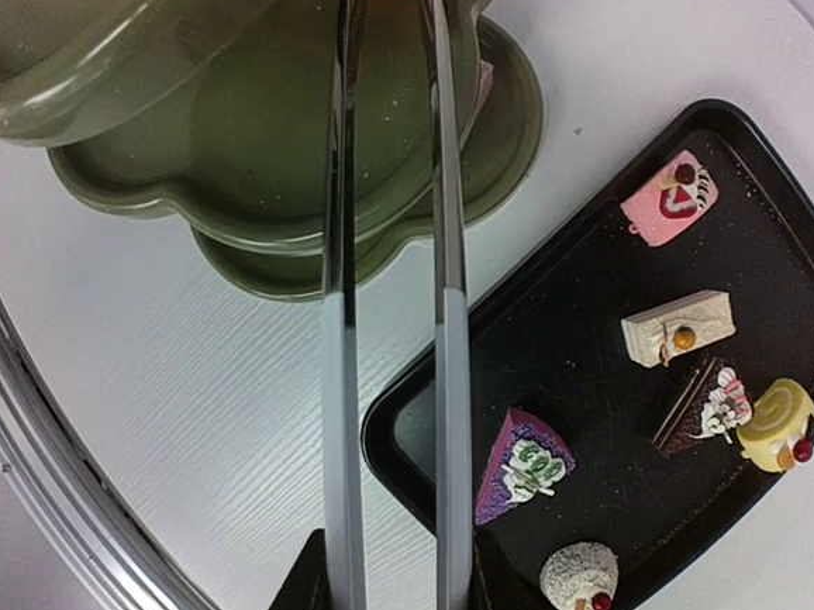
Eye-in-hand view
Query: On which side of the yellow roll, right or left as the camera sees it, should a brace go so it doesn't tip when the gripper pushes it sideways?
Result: right
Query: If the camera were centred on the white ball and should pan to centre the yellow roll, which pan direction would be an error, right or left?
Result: left
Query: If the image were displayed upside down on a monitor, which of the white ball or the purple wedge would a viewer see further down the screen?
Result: the purple wedge
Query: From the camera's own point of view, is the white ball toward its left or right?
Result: right
